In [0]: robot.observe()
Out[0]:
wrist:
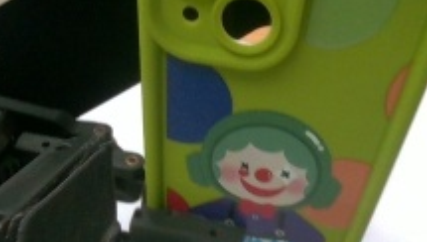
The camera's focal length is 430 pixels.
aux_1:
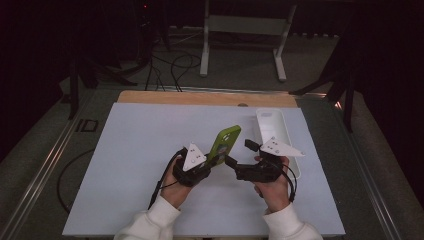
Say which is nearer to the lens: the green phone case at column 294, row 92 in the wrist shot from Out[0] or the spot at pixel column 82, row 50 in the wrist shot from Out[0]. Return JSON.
{"result": "green phone case at column 294, row 92 in the wrist shot from Out[0]"}
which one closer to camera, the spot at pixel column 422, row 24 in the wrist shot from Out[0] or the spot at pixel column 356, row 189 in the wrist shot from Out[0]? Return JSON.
{"result": "spot at pixel column 422, row 24 in the wrist shot from Out[0]"}
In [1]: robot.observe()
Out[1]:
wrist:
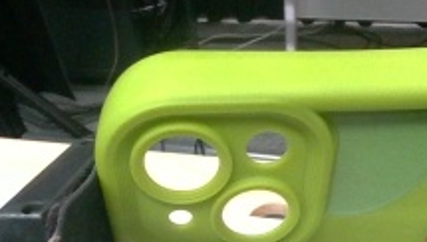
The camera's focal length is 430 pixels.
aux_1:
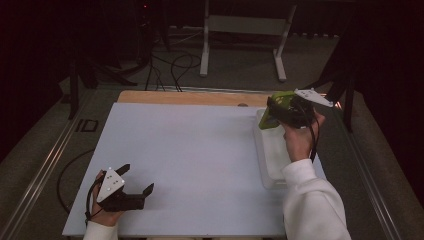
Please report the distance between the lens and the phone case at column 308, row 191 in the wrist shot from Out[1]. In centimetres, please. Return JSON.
{"result_cm": 8}
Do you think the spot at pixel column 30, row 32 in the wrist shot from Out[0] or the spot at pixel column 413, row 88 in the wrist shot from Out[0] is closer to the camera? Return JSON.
{"result": "spot at pixel column 413, row 88 in the wrist shot from Out[0]"}
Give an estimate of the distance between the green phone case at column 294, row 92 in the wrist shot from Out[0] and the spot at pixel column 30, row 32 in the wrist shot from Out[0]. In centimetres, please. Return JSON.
{"result_cm": 109}
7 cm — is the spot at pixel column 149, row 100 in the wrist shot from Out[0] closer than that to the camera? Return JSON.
{"result": false}
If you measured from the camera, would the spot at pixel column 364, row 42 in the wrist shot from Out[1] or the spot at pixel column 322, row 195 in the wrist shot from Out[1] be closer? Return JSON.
{"result": "spot at pixel column 322, row 195 in the wrist shot from Out[1]"}
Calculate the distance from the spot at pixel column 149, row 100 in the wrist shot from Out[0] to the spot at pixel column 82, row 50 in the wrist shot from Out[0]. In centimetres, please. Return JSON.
{"result_cm": 113}
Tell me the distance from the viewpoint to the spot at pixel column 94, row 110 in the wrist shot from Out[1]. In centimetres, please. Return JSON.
{"result_cm": 169}
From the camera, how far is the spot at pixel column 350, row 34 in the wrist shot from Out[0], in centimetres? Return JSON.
{"result_cm": 10}
